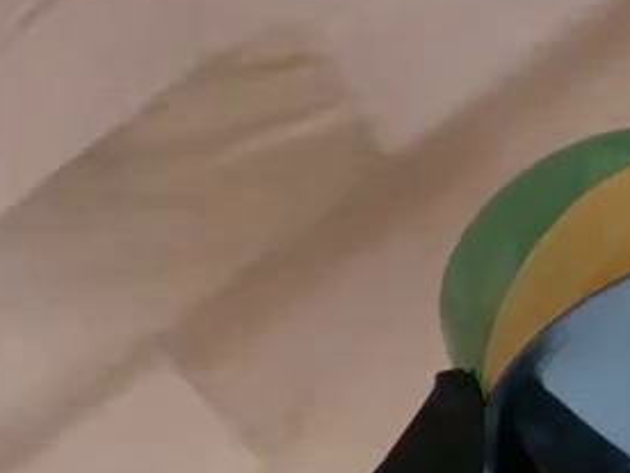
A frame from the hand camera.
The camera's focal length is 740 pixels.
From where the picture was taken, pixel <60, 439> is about 20cm away.
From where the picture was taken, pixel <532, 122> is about 20cm away.
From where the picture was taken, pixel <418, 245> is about 20cm away.
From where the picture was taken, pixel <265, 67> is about 19cm away.
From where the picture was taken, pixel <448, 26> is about 19cm away.
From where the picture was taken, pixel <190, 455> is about 20cm away.
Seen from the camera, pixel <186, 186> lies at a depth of 19cm.
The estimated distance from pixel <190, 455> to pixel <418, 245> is 8cm.
